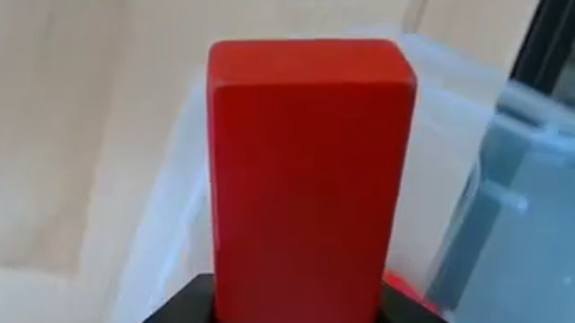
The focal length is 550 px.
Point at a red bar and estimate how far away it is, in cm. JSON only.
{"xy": [310, 98], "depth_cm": 6.7}
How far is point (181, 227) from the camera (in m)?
0.189
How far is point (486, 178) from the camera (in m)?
0.214
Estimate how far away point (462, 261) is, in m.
0.224
